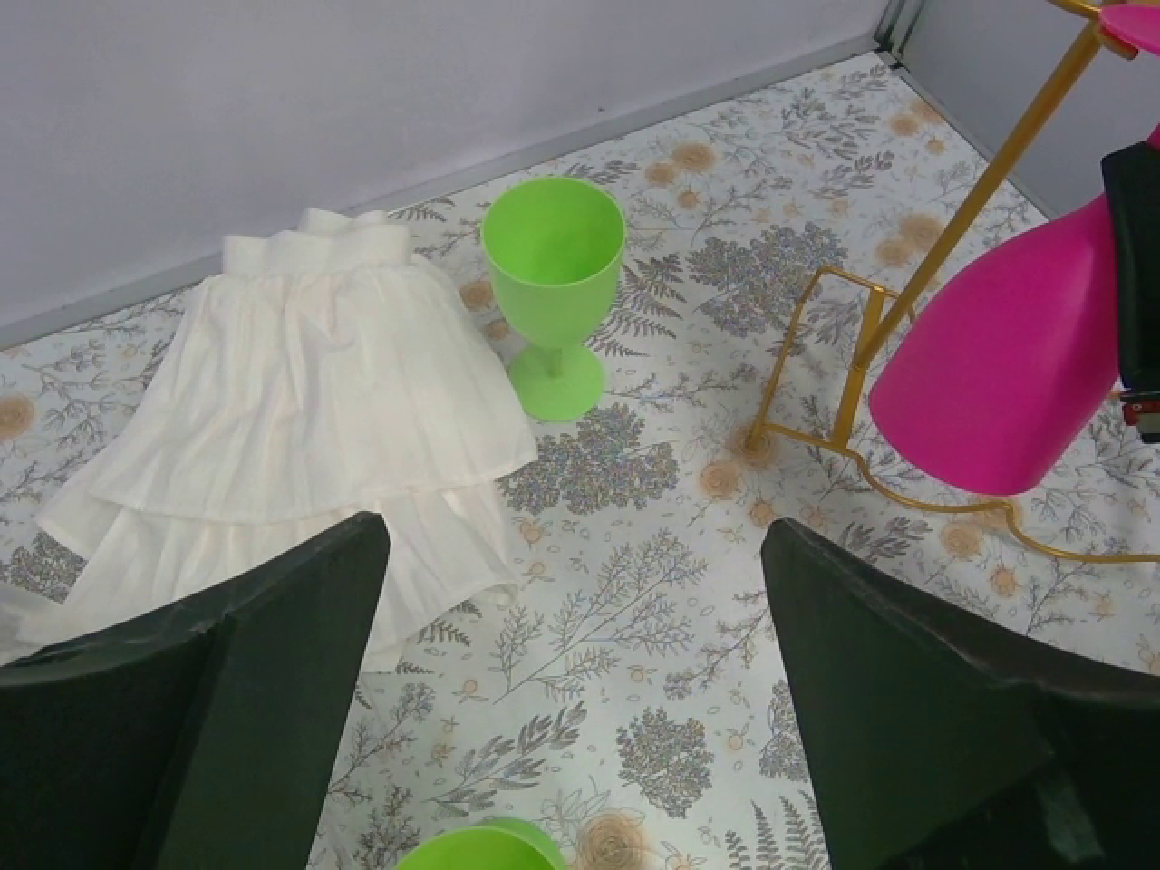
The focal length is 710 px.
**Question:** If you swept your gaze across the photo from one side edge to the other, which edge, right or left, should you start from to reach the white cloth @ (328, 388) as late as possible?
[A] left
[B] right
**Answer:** [B]

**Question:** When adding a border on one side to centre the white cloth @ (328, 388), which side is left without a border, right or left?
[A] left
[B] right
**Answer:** [B]

